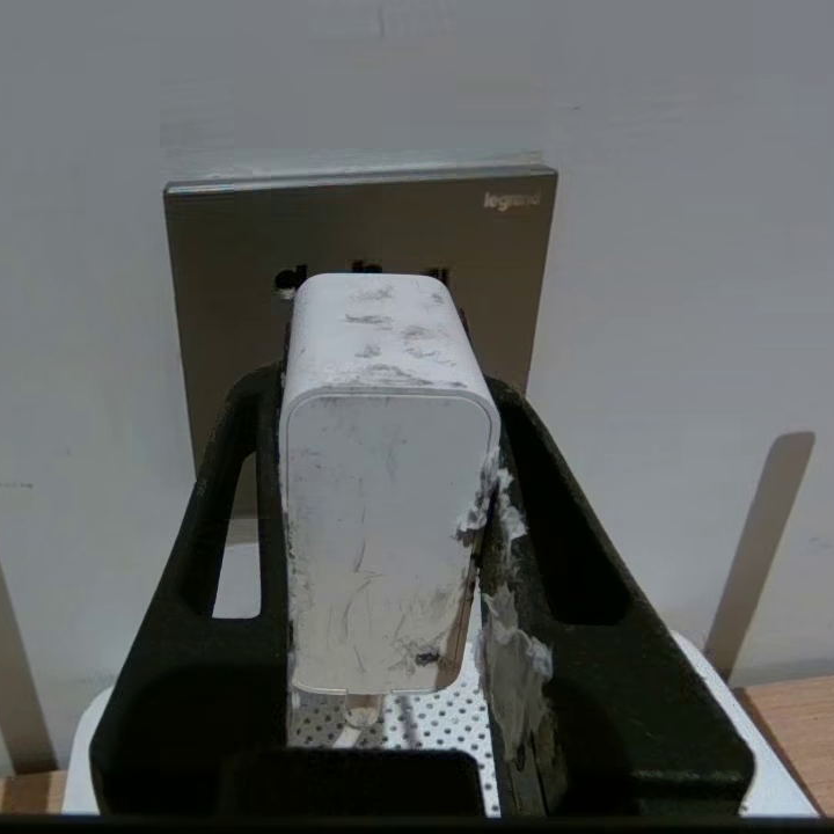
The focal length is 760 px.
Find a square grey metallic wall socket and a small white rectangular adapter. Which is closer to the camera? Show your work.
Square grey metallic wall socket: at (228, 301), depth ≈ 16.2 cm
Small white rectangular adapter: at (381, 509), depth ≈ 8.8 cm
Depths: 8.8 < 16.2
Closer to the camera: small white rectangular adapter
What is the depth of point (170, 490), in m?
0.20
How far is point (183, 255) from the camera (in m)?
0.16
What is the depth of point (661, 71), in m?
0.15
